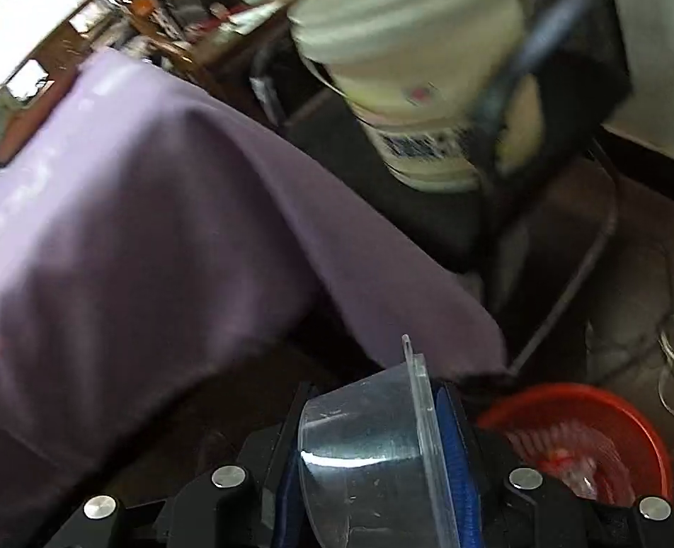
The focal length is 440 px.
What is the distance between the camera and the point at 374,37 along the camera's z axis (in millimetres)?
357

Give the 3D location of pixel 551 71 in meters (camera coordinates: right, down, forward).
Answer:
(0.325, -0.320, 0.567)

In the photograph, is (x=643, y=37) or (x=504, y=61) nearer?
(x=504, y=61)

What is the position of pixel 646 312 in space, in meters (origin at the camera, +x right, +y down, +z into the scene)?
(0.603, 0.073, 0.698)

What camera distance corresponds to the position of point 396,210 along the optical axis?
53.5 centimetres

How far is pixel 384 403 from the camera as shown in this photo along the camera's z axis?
0.091m

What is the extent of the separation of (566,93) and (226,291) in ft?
1.853

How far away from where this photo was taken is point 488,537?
6.3cm

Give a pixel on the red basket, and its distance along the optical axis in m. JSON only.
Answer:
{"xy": [624, 441], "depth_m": 0.324}

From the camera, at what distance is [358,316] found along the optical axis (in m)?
0.254

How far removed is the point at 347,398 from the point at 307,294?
0.154m

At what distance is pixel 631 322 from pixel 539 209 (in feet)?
1.192

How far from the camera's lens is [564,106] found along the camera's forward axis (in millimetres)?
518

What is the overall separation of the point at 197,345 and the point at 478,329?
0.215 meters

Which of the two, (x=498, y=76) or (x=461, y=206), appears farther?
(x=461, y=206)

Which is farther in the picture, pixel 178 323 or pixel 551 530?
pixel 178 323

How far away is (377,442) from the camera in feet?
0.280

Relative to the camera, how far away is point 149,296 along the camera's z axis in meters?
0.207

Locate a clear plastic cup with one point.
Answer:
(377, 470)
